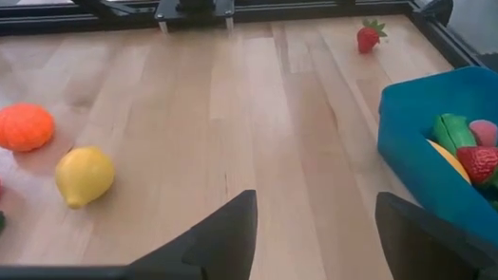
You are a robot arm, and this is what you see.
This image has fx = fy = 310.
> If I wanted my jaws lined up with the blue tupperware, how far would I slide sideways in m?
Maybe 0.181 m right.
> My hand camera: how far up or down to the blue tupperware from my aim in m?
0.010 m up.
> can u tell if the strawberry at (480, 158) is left or right of gripper
The answer is right.
> remaining end effector advance to the strawberry at (480, 158) in m?
I'd say 0.142 m.
> In the direction the gripper is pointing, how far off is the blue tupperware in m?
0.231 m forward.
